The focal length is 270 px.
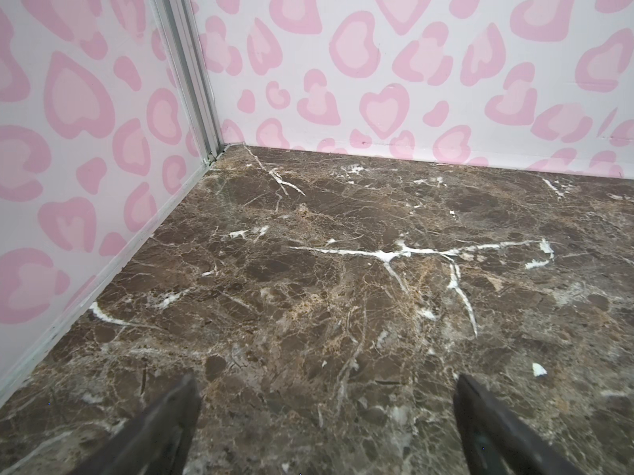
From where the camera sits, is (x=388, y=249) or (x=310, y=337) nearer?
(x=310, y=337)

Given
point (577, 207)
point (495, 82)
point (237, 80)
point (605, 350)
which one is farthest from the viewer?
point (237, 80)

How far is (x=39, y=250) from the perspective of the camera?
0.847 ft

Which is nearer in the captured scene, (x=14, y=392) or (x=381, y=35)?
(x=14, y=392)

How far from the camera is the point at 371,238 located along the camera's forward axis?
11.47 inches

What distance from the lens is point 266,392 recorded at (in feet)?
0.61

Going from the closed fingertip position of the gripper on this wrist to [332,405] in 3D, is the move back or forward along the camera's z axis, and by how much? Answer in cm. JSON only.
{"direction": "forward", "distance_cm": 8.6}

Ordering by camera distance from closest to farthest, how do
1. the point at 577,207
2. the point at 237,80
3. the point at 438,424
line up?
the point at 438,424 → the point at 577,207 → the point at 237,80

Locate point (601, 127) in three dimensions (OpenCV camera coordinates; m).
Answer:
(0.402, -0.146, 0.366)

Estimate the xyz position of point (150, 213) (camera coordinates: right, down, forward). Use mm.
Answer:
(-235, -32, 384)

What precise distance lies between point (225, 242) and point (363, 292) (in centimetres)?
15.4

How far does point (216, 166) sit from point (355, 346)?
0.32 metres

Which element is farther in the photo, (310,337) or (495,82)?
(495,82)

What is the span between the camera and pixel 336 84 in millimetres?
396

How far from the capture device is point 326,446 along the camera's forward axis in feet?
0.54

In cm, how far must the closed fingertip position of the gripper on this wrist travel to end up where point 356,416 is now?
10.4

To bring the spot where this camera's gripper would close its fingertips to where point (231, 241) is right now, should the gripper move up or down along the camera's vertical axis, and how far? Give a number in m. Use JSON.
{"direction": "up", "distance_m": 0.047}

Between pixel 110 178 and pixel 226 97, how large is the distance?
8.43 inches

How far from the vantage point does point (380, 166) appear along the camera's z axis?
39.6 centimetres

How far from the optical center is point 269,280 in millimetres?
254

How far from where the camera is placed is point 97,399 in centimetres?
18.6

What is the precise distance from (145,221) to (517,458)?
0.43 m

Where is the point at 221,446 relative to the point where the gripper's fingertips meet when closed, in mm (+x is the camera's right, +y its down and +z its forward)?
(-60, 70, 72)

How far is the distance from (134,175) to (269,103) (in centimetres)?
22.0

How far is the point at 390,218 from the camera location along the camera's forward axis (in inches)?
12.34

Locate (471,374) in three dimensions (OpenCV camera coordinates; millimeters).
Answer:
(113, 94, 191)

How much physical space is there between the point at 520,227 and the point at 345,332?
0.24m
